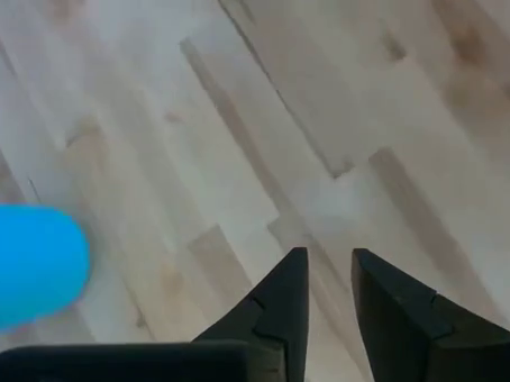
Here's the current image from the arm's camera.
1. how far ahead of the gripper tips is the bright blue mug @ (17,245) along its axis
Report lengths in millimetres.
98 millimetres
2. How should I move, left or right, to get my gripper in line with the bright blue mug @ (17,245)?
Left
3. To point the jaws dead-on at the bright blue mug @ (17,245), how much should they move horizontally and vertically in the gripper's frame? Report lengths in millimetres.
183 millimetres to the left, 45 millimetres down
